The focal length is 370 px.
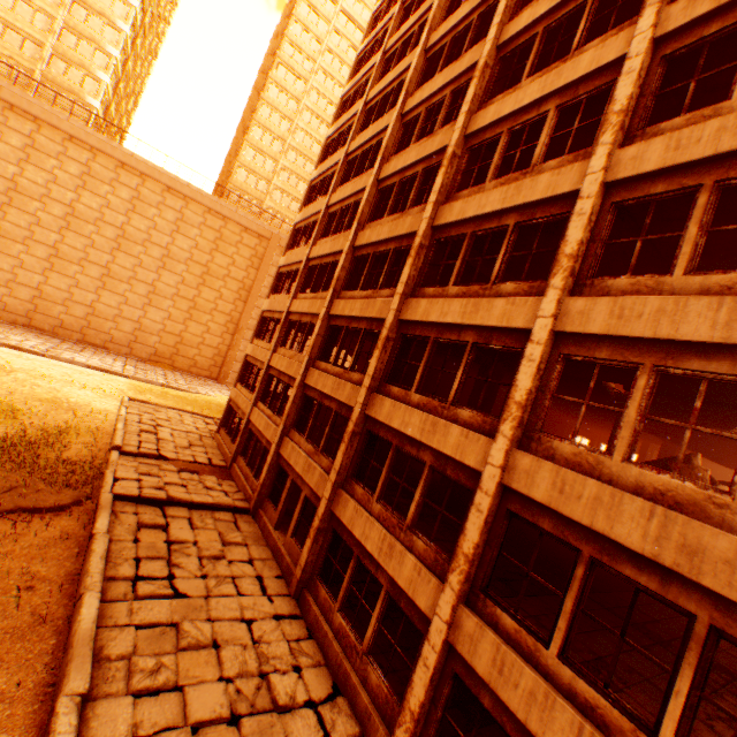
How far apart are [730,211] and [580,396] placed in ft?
28.8

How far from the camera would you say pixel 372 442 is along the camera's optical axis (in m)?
11.4

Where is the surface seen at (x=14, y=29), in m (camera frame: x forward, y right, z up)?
(36.19, -34.77, 33.30)

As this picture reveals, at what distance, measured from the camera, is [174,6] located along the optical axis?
57.9m

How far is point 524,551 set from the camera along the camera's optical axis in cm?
1148

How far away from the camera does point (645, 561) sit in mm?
4949

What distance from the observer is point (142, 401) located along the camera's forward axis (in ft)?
84.1

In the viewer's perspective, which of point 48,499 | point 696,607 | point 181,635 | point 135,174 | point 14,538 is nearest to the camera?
point 696,607

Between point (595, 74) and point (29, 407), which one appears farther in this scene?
point (29, 407)

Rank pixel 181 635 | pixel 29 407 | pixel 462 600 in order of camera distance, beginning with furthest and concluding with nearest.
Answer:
pixel 29 407 → pixel 181 635 → pixel 462 600

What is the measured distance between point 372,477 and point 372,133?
1590 centimetres

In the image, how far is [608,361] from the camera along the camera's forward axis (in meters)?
6.16

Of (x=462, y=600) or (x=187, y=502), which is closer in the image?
(x=462, y=600)

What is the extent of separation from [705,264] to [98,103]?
182ft

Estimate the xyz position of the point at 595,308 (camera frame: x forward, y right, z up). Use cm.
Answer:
(641, 395, 105)

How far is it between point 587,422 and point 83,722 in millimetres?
25914

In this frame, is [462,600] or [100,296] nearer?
[462,600]

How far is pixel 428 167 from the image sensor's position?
1277 centimetres

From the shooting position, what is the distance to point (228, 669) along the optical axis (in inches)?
303

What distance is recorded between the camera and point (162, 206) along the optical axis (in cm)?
3691

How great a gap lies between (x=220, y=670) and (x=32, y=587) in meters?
4.96

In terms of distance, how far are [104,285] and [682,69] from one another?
42.4 meters

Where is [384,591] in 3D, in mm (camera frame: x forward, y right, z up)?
(8461, 357, -5116)
